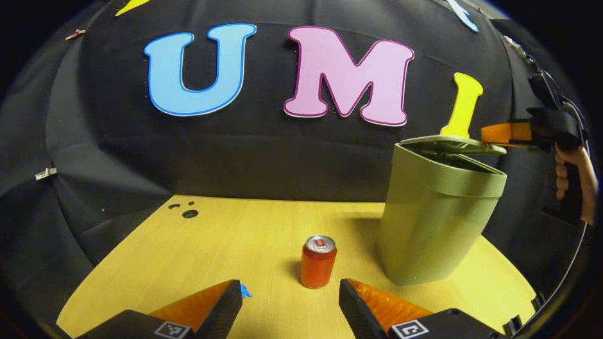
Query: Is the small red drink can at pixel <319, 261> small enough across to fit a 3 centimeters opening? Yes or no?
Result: No.
